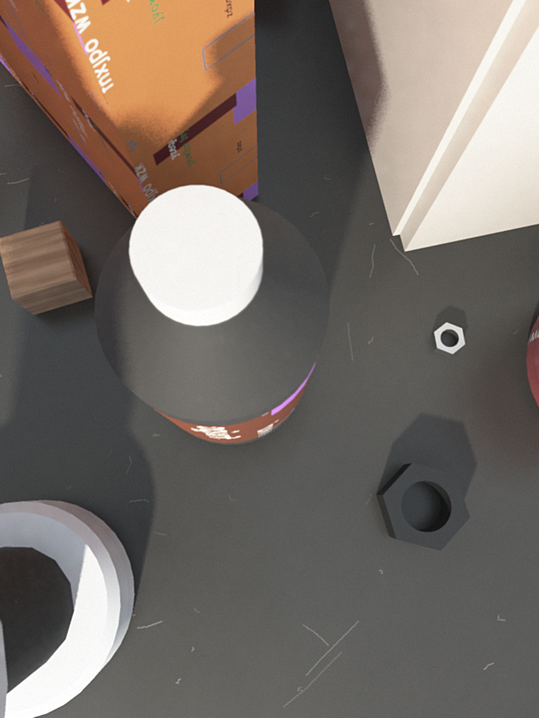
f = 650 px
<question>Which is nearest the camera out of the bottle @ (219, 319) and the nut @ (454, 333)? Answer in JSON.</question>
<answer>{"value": "bottle"}</answer>
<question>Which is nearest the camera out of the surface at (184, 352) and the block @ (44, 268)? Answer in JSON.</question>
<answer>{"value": "surface at (184, 352)"}</answer>
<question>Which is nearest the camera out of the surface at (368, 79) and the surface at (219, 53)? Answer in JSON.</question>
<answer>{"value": "surface at (219, 53)"}</answer>
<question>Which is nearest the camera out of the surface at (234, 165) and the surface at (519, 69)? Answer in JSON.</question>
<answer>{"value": "surface at (519, 69)"}</answer>
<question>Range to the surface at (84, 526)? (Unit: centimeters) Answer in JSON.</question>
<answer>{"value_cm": 25.2}</answer>
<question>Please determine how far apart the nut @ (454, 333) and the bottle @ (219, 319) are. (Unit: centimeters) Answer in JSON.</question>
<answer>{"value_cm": 17.2}</answer>
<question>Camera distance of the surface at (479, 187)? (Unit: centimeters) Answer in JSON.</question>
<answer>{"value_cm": 25.0}</answer>
